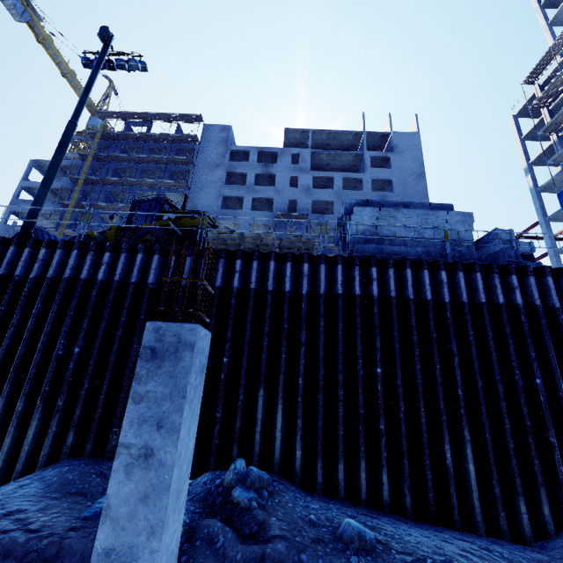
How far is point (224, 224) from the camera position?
38312 millimetres

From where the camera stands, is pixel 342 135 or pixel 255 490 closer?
pixel 255 490

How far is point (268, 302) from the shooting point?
7934mm

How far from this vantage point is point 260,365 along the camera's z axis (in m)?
7.36

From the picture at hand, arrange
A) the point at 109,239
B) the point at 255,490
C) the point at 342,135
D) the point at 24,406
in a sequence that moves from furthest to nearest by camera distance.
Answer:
the point at 342,135 > the point at 109,239 > the point at 24,406 > the point at 255,490

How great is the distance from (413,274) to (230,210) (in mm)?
31989

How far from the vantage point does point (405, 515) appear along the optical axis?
6227 mm

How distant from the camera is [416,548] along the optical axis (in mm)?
4676

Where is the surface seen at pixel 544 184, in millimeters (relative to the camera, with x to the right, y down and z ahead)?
(29950, -11050, 32000)

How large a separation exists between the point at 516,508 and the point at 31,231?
1591 cm

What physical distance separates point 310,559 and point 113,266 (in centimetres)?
836

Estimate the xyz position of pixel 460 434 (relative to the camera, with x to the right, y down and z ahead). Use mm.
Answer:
(4322, 3685, 6797)

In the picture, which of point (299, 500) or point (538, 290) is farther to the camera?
point (538, 290)

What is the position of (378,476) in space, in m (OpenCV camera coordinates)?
(2.25, 4.51, 6.52)

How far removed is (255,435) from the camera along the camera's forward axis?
22.2 feet

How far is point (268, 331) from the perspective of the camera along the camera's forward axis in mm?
7664

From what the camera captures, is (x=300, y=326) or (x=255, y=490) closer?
(x=255, y=490)

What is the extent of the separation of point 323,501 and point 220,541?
267cm

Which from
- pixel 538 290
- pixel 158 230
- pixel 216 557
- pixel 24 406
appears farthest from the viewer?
pixel 158 230

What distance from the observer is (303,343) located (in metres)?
7.52

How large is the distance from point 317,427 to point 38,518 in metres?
5.34

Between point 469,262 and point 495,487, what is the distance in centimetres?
604

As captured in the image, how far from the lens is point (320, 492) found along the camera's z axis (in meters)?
6.37
